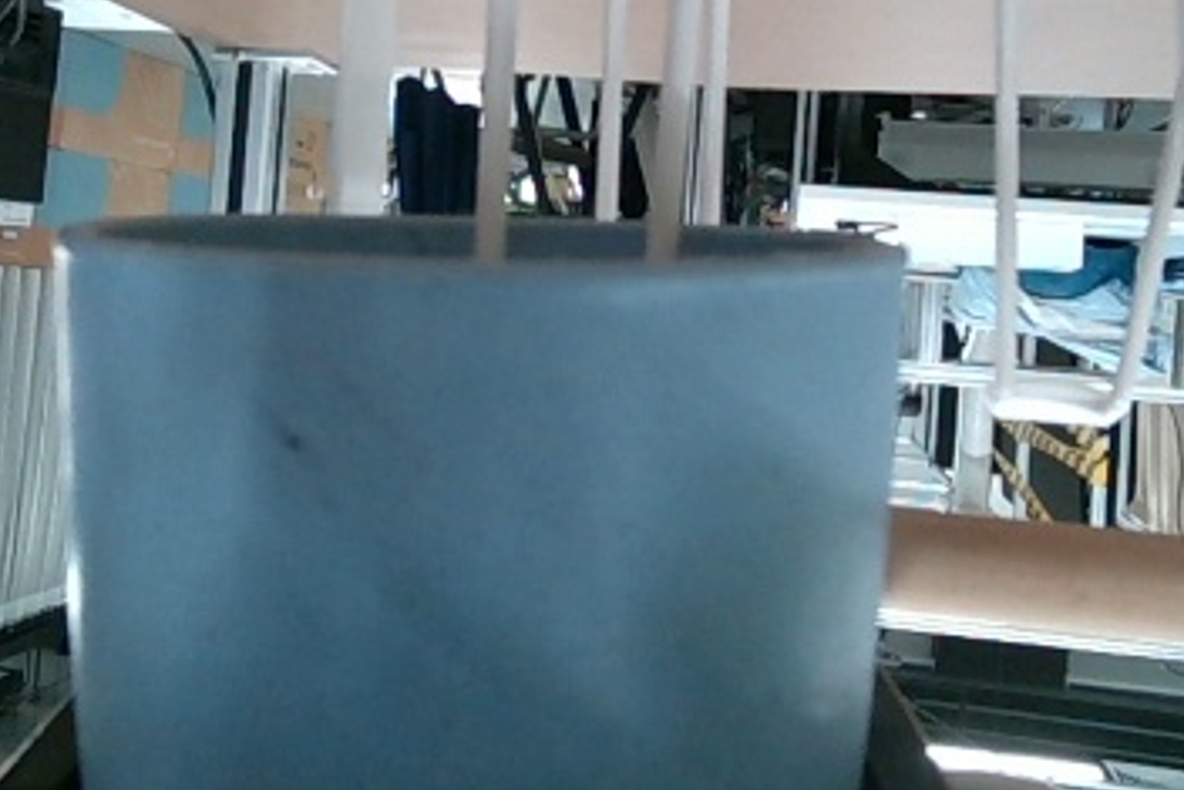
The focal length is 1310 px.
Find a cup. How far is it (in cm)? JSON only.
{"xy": [482, 616], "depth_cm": 9.3}
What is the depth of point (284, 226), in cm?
12.5
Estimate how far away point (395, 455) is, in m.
0.091
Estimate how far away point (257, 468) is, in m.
0.094
